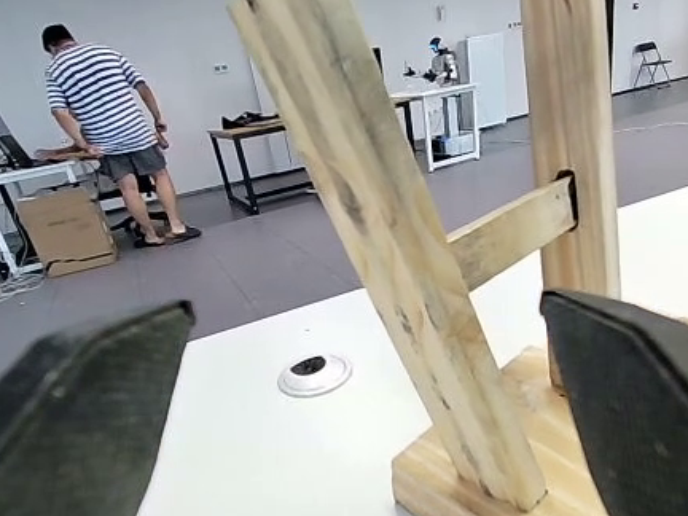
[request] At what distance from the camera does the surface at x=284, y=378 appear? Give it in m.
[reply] 0.383
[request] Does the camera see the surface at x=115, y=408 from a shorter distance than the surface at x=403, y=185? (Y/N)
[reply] Y.
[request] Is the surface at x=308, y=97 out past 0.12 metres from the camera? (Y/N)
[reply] Y.
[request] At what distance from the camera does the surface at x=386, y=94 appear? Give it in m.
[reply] 0.156
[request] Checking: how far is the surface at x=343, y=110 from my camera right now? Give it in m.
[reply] 0.150
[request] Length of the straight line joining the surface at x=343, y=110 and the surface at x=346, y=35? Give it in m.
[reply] 0.021
